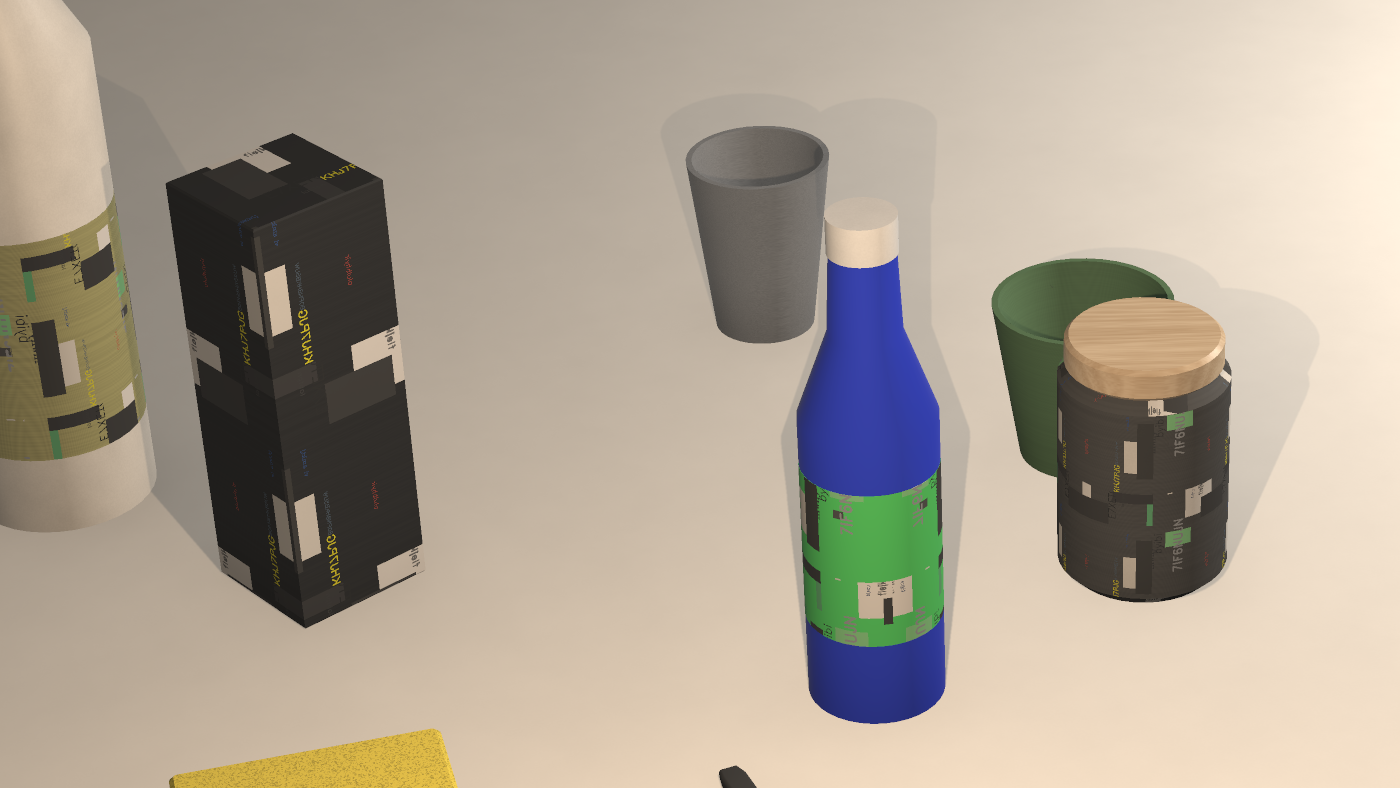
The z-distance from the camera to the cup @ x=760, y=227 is 1.76 m.
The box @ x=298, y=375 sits 1.53 m from the camera.
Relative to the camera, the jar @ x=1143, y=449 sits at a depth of 1.53 m.
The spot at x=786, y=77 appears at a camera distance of 2.08 m.
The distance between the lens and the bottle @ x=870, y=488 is 1.44 m.
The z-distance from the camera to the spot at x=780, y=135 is 1.80 m.
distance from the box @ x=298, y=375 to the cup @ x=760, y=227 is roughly 0.31 m
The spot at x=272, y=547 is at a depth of 1.59 m.
